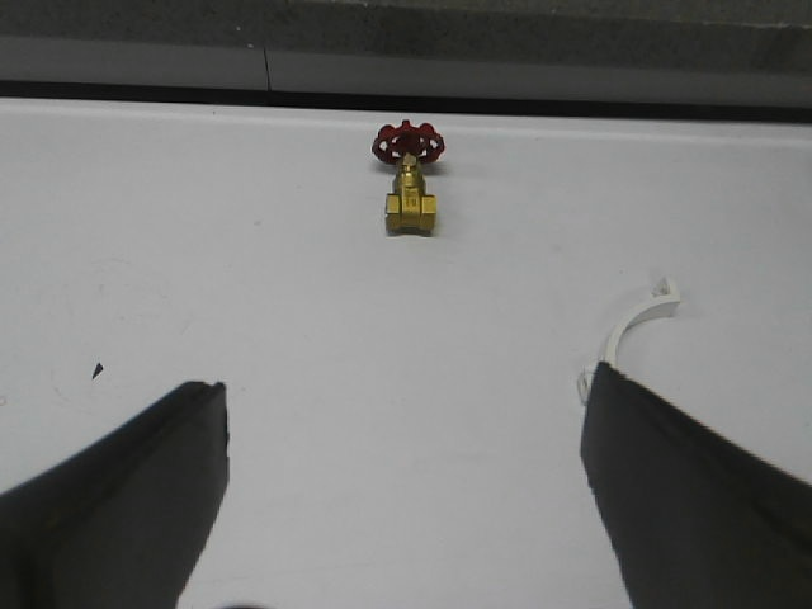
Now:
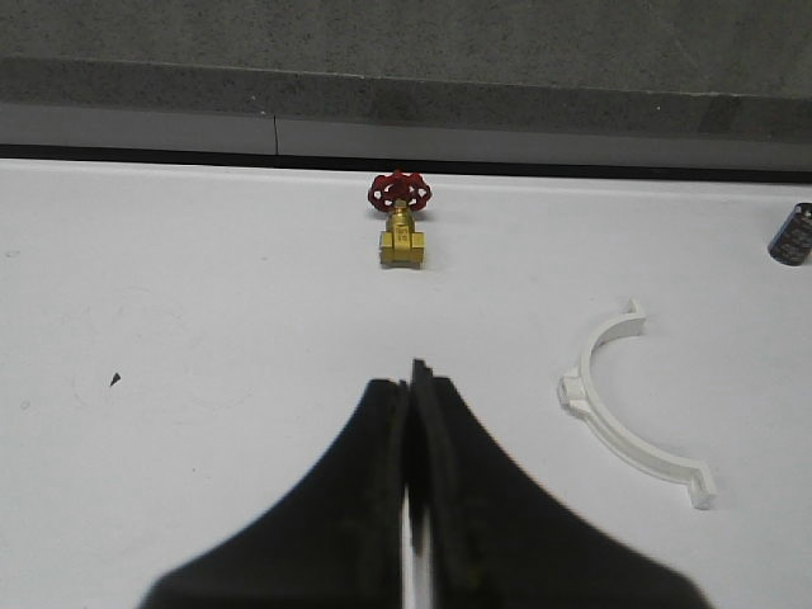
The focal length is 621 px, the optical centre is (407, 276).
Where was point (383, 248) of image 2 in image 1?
[390, 213]
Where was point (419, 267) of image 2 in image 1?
[430, 234]
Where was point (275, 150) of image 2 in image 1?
[268, 85]
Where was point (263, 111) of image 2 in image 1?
[250, 43]
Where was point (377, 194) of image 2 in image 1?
[383, 145]
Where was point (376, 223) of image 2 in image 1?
[382, 179]
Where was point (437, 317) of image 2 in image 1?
[448, 295]
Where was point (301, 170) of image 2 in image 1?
[297, 109]
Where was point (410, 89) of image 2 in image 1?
[423, 19]
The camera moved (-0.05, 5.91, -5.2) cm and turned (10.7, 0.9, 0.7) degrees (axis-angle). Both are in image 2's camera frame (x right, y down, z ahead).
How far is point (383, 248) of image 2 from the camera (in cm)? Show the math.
Same point in image 1: (390, 213)
Lens distortion: small
With the camera's turn undone = (390, 213) rotated by (-10.7, -0.9, -0.7) degrees = (380, 330)
Shift in y = 330 − 248 = 82 px
Pixels from centre = 330 − 276 = 54 px
Depth = (focal length × move down − pixels from centre × move ahead) ÷ shift = (621 × 5.91 − 54 × (-5.2)) ÷ 82 = (3670.11 − (-280.8)) ÷ 82 = 3950.91 ÷ 82 = 48.2 cm
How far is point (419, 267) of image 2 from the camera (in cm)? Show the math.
Same point in image 1: (430, 234)
Lens distortion: small
With the camera's turn undone = (430, 234) rotated by (-10.7, -0.9, -0.7) degrees = (420, 350)
Shift in y = 350 − 267 = 83 px
Pixels from centre = 350 − 276 = 74 px
Depth = (focal length × move down − pixels from centre × move ahead) ÷ shift = (621 × 5.91 − 74 × (-5.2)) ÷ 83 = (3670.11 − (-384.8)) ÷ 83 = 4054.91 ÷ 83 = 48.9 cm
